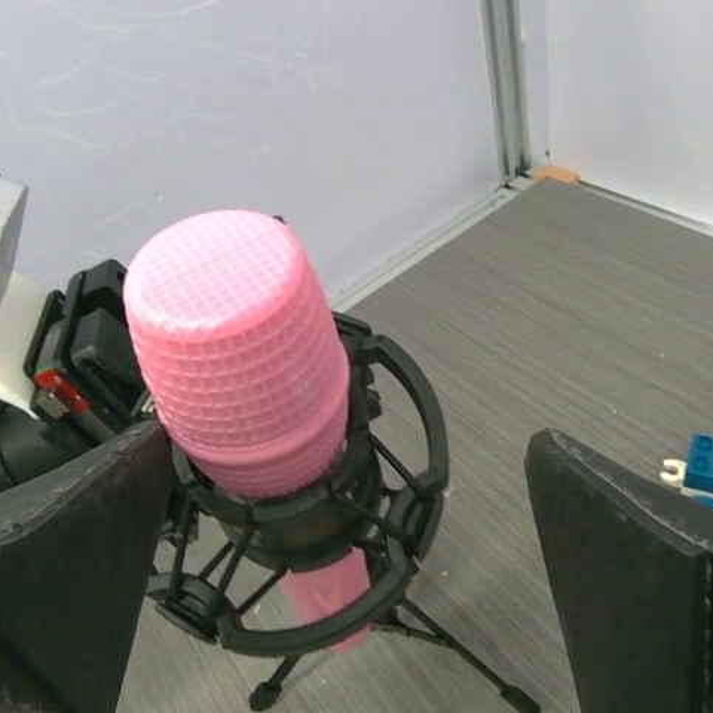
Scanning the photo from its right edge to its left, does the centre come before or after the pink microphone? Before.
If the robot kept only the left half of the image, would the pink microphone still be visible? Yes.
